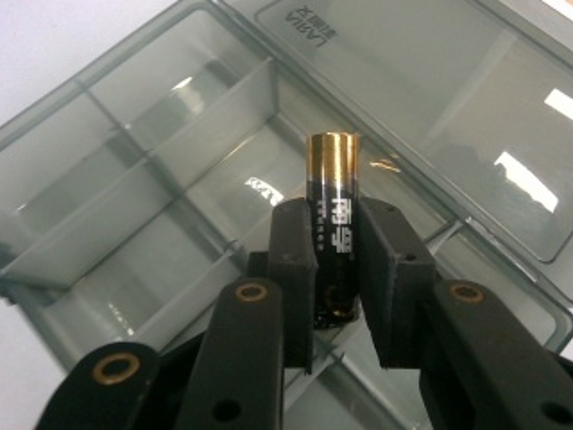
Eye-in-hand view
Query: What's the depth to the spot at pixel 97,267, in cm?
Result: approximately 17.2 centimeters
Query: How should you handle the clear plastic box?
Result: Gently, without pressing on its thin dividers
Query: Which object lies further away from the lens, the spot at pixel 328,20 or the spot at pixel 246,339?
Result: the spot at pixel 328,20
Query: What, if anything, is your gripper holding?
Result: I'm holding a black and gold battery between my jaws.
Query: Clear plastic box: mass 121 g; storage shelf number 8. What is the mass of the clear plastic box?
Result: The clear plastic box has a mass of 121 g.
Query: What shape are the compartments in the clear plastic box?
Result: Rectangular, with open tops
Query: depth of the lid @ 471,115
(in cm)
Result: approximately 18.8 centimeters
